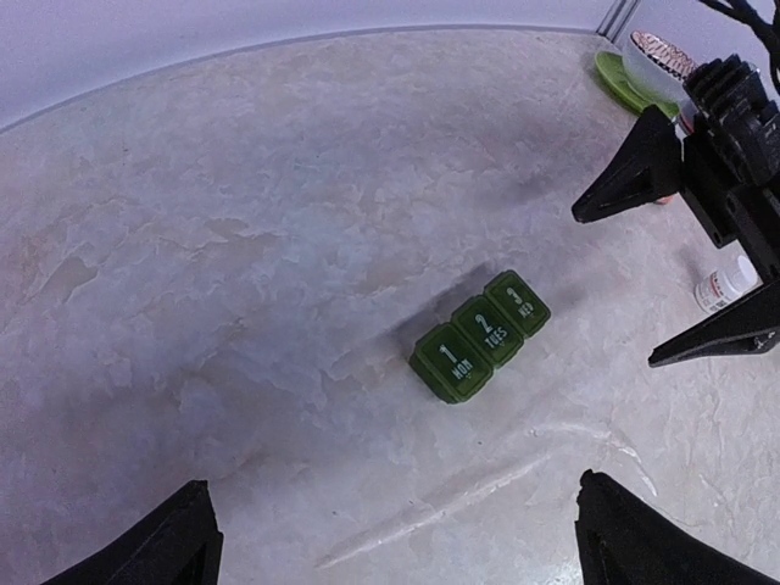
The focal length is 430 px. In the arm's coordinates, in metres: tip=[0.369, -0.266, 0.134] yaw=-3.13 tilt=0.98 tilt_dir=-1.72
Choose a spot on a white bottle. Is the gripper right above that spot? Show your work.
White bottle: pixel (729, 283)
Going straight down, the gripper lands at: (341, 510)
Gap right in the image ≈ 0.319 m
Gap up in the image ≈ 0.143 m
Image right, in the arm's axes = (cos(yaw), sin(yaw)) = (cos(-3.13), sin(-3.13)) = (-1.000, -0.012)
Image up, in the arm's axes = (-sin(yaw), cos(yaw)) = (0.012, -1.000)
Move = gap right × image right + gap up × image up = 0.319 × (-1.000, -0.012) + 0.143 × (0.012, -1.000) = (-0.317, -0.147) m
Goal = tip + move = (0.369, -0.266) + (-0.317, -0.147) = (0.052, -0.413) m
Length of the move = √((-0.317)² + (-0.147)²) = 0.349 m
Lined up (within 0.02 m)? 0.349 ≥ 0.02, so no
